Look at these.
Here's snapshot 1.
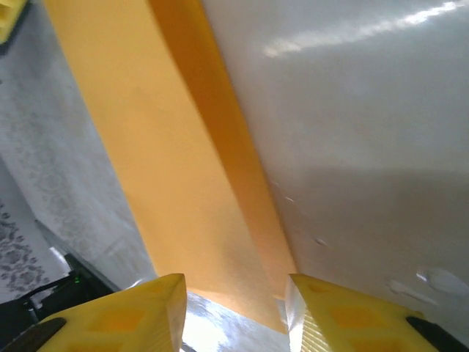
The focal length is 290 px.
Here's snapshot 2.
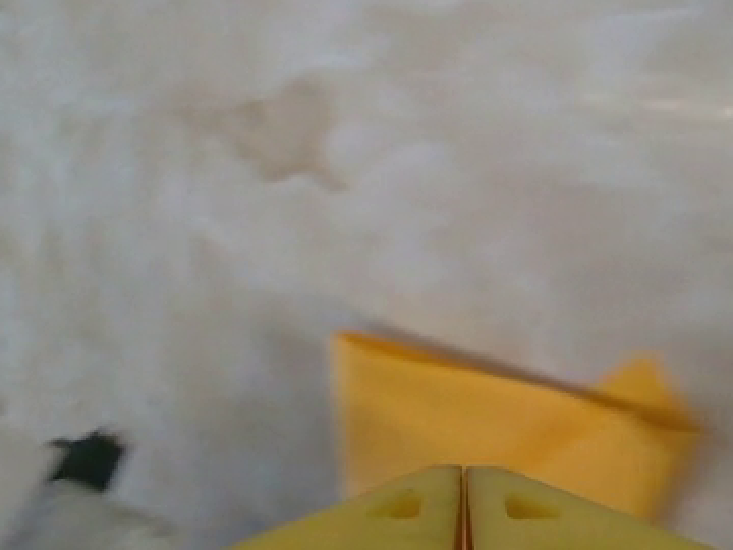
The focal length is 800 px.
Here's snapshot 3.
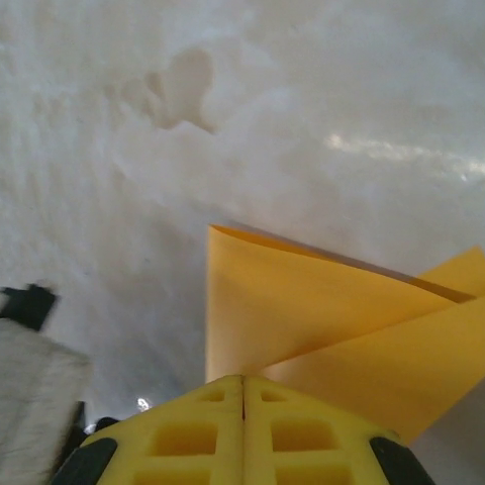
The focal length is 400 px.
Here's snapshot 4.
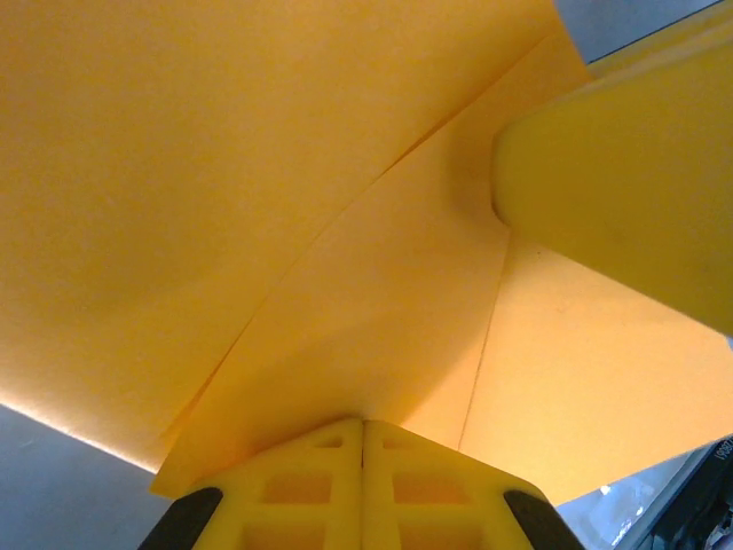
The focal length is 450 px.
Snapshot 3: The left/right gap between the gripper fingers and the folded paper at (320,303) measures 2.1 cm right.
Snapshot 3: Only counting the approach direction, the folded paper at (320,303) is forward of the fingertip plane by 1.8 cm.
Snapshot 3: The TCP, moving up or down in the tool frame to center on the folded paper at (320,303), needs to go 1.4 cm up.
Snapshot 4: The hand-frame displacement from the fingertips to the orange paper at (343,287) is 0.3 cm left, 3.7 cm up and 0.0 cm back.
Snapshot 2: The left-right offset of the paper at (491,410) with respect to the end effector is 0.5 cm right.
